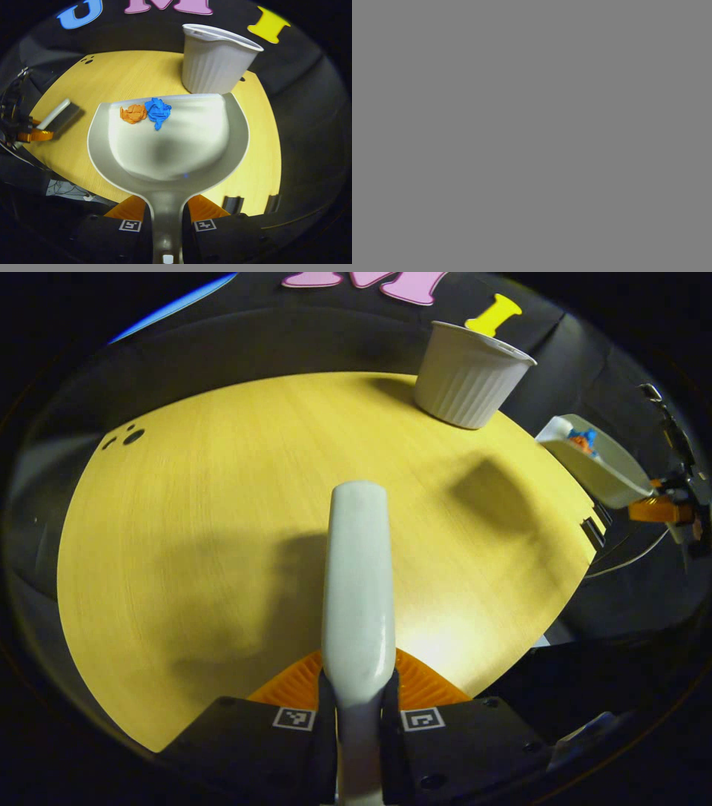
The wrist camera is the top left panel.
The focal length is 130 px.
**Compute the depth of the dustpan near (169, 147) in camera coordinates. In m, please. Round it.**
0.16

**How far does the camera sit from the spot at (148, 132) (m)? Round it.**
0.17

**i need the depth for the spot at (110, 187)
In m, please. Round it.**
0.16

**what's the real distance the dustpan near (169, 147) to the spot at (203, 147)
In m, please. Round it.**
0.04

**Find which of the spot at (171, 145) and the spot at (154, 52) lies farther from the camera.**
spot at (154, 52)

